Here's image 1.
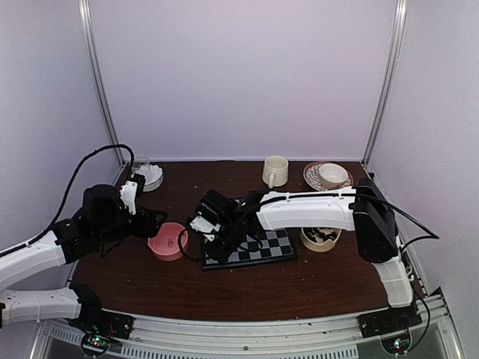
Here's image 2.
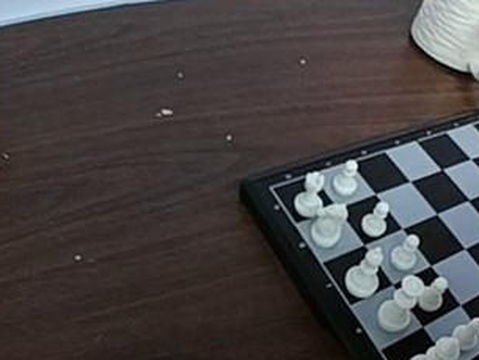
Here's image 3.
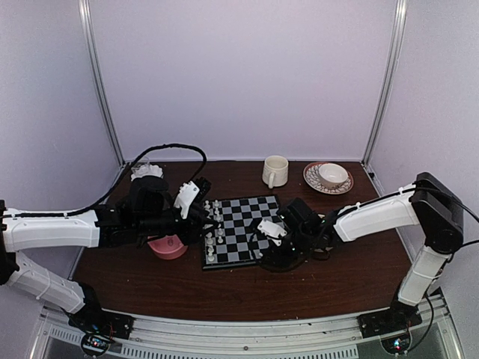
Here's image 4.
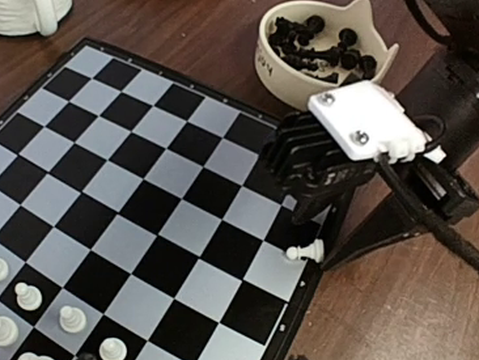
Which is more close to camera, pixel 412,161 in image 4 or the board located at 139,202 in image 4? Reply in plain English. Comparing pixel 412,161 in image 4 and the board located at 139,202 in image 4, the smaller distance from the camera belongs to pixel 412,161 in image 4.
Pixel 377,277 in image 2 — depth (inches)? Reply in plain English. Pixel 377,277 in image 2 lies at roughly 11.6 in from the camera.
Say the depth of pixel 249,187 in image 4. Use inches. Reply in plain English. The z-distance from the camera to pixel 249,187 in image 4 is 12.5 in.
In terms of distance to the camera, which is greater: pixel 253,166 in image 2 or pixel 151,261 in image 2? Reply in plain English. As for pixel 253,166 in image 2 and pixel 151,261 in image 2, the farther away is pixel 253,166 in image 2.
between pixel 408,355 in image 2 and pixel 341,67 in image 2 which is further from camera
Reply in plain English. Of pixel 408,355 in image 2 and pixel 341,67 in image 2, the one with the larger depth is pixel 341,67 in image 2.
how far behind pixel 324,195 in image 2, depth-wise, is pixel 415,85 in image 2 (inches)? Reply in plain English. The front-to-back separation from pixel 324,195 in image 2 back to pixel 415,85 in image 2 is 4.8 in.
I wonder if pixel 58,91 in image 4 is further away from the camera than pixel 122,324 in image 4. yep
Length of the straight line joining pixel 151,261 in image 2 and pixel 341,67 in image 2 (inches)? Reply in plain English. Pixel 151,261 in image 2 and pixel 341,67 in image 2 sit about 10.2 in from each other.
